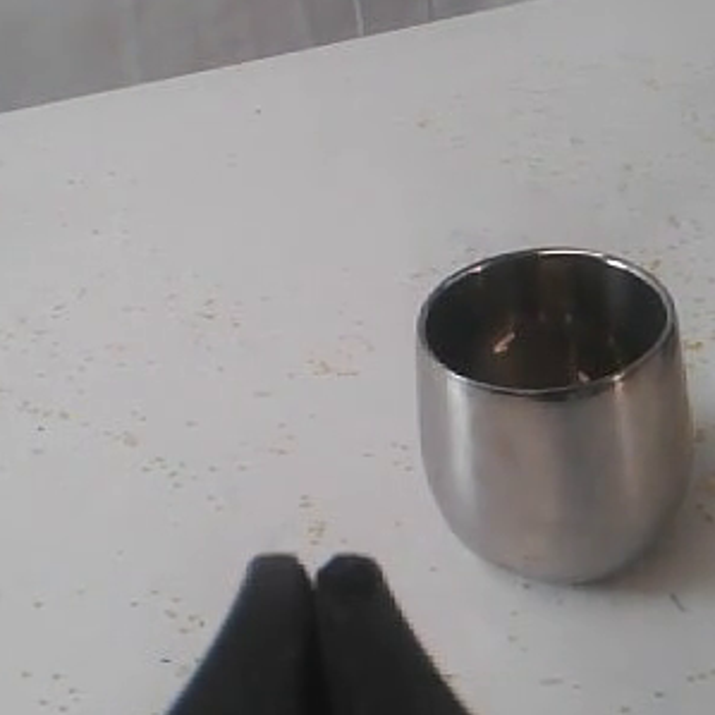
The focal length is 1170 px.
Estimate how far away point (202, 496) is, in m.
0.379
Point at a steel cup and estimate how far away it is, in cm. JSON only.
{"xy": [555, 424], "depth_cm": 28.4}
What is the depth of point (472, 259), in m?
0.475
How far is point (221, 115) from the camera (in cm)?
65.2
